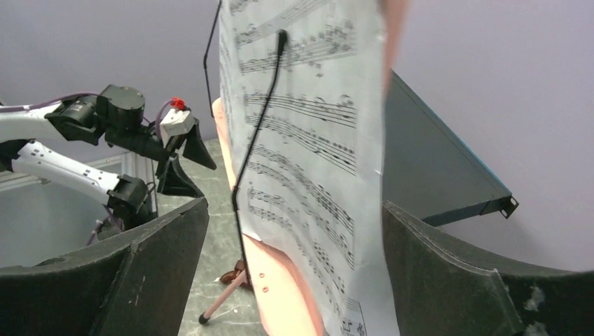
The camera sees the spot at pixel (394, 99) at a depth of 69.2 cm.
The depth offset of the spot at pixel (132, 159) relative to the spot at pixel (408, 106) is 30.7 cm.
Between the spot at pixel (53, 40) and the spot at pixel (367, 246), the one that lies farther from the camera is the spot at pixel (53, 40).
The spot at pixel (370, 275) is at a depth of 12.4 cm.
The distance between the camera and the spot at pixel (213, 50) comes out to 87.8 cm.
